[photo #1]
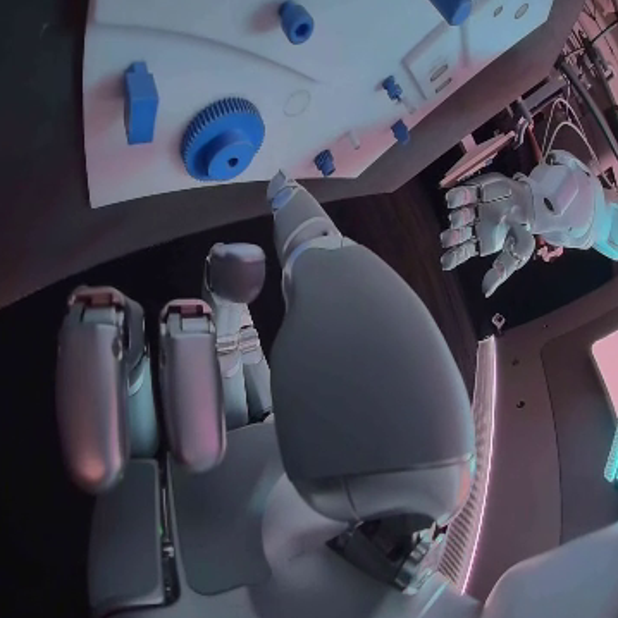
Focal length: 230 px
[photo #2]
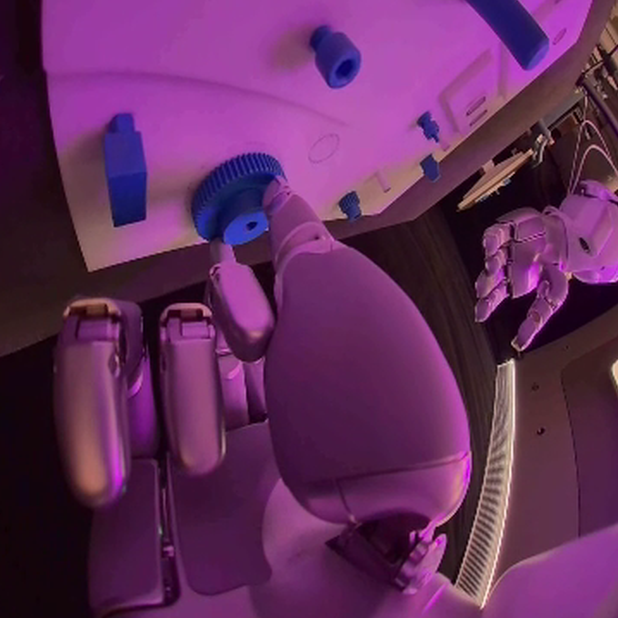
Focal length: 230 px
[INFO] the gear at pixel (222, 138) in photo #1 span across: 5.7 cm
